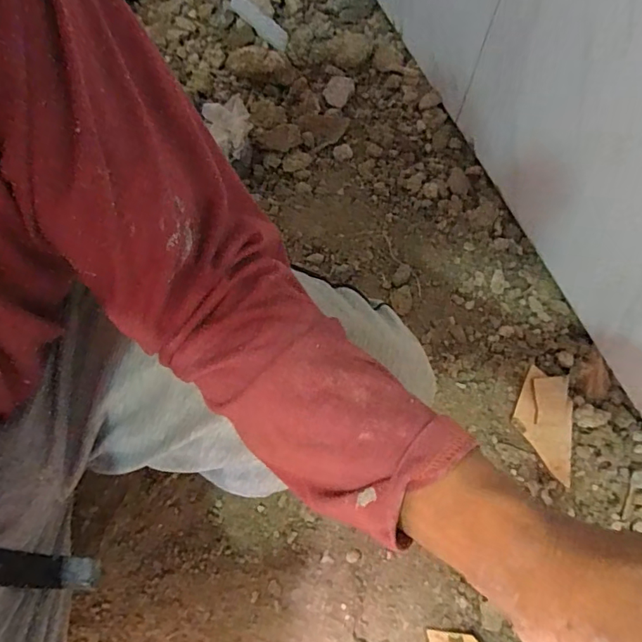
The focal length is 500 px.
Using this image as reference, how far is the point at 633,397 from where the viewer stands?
2.085 ft

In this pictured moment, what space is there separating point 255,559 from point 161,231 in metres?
0.47

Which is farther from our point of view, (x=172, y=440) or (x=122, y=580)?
(x=122, y=580)

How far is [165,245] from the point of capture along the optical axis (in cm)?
25.0

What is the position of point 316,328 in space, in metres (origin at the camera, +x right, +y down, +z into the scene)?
(-0.003, 0.004, 0.282)

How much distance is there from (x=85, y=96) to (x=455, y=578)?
1.992ft

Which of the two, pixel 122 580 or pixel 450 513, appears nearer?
pixel 450 513

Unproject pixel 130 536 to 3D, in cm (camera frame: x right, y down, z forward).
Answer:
(-22.8, 25.7, 61.6)

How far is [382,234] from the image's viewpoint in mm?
737

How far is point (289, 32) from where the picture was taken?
899 millimetres

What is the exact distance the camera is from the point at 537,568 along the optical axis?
198 millimetres

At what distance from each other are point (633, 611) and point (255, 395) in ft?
0.59

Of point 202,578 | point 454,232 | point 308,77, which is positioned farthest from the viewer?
point 308,77

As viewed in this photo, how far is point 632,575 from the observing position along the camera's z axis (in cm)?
18.3

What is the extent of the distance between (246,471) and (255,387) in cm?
15.2

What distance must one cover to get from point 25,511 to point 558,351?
622 millimetres

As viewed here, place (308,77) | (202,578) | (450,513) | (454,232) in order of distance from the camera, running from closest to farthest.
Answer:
(450,513), (202,578), (454,232), (308,77)

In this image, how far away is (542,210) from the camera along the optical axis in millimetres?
692

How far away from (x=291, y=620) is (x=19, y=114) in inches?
22.05

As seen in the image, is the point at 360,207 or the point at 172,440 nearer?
the point at 172,440

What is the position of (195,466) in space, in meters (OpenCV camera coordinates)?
(-0.098, 0.114, 0.400)

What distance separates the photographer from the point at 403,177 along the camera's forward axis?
762mm

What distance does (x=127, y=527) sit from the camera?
62.0cm
